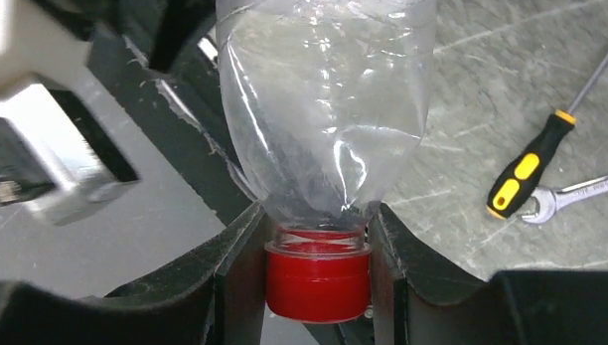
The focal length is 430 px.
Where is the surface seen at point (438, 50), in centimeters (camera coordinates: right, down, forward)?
(11.6, -10.5, 35.8)

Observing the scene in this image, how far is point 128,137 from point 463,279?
439 mm

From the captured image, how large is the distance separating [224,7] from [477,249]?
0.357 metres

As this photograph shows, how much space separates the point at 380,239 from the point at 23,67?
10.8 centimetres

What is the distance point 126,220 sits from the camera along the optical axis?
0.490 m

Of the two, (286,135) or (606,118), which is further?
(606,118)

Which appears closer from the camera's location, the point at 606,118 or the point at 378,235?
the point at 378,235

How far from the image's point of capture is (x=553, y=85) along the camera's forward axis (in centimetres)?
34.1

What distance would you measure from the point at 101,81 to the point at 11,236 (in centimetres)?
23.9

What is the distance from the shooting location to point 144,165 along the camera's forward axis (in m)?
0.464

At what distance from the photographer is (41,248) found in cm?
53.3

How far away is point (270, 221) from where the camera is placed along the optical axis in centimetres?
13.2

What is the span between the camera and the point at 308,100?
0.118 m

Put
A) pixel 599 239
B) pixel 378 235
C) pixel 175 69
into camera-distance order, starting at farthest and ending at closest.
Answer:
pixel 599 239, pixel 175 69, pixel 378 235

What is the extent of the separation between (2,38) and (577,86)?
0.379 metres

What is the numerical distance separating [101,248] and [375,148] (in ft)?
1.536

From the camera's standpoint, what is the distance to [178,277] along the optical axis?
8.3cm

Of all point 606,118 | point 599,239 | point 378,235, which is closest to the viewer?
point 378,235

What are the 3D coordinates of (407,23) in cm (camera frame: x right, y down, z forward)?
(3.1, -4.4, 12.3)

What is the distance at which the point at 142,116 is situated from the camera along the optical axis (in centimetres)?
44.6

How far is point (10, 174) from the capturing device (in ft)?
0.383

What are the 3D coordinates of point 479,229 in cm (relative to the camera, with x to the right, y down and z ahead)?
(16.5, 5.3, 39.4)
